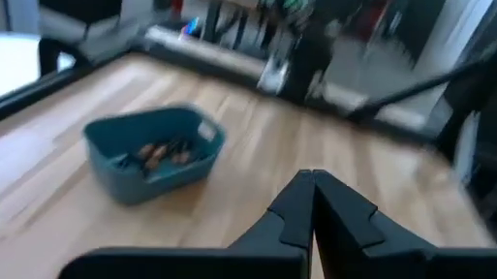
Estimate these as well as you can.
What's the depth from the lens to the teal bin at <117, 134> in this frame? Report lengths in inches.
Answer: Approximately 15.6 in
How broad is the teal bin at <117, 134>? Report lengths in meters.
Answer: Approximately 0.155 m
